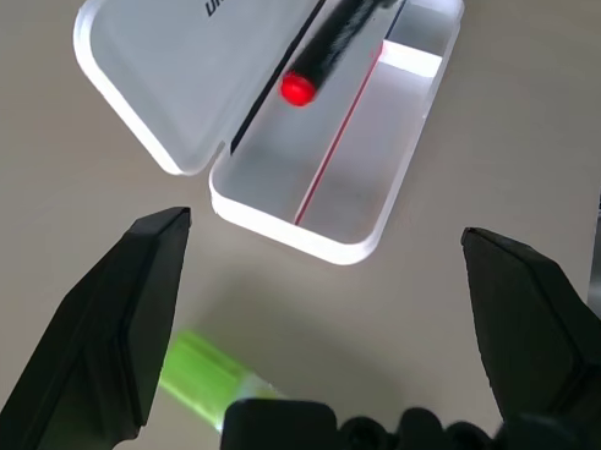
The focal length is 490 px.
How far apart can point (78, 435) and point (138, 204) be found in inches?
7.05

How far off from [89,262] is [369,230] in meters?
0.133

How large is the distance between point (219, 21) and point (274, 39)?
0.157ft

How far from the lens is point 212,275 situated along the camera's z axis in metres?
0.224

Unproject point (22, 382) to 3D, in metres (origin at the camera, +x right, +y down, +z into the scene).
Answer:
(-0.039, 0.022, 0.068)

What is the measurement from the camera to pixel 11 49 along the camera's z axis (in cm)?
28.5

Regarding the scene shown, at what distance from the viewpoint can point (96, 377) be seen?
76 millimetres

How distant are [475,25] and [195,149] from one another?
205mm

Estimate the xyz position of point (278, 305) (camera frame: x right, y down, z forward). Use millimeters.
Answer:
(-10, 36, 219)

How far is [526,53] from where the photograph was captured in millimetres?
300

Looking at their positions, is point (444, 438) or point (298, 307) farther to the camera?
point (298, 307)

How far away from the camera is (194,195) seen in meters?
0.242

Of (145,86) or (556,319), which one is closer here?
(556,319)

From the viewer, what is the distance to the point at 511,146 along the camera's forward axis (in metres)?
0.266

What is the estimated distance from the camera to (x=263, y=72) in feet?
0.869

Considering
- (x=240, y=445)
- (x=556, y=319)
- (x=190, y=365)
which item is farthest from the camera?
(x=190, y=365)

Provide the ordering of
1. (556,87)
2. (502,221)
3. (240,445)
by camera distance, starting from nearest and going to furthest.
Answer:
1. (240,445)
2. (502,221)
3. (556,87)

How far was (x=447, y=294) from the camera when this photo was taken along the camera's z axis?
0.224m

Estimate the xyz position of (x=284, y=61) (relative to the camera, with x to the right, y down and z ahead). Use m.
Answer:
(-0.009, -0.094, 0.276)

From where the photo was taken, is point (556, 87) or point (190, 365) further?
point (556, 87)

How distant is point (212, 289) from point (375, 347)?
7.7cm

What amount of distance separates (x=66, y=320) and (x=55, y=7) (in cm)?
29.9

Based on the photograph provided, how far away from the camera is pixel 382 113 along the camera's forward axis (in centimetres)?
26.9
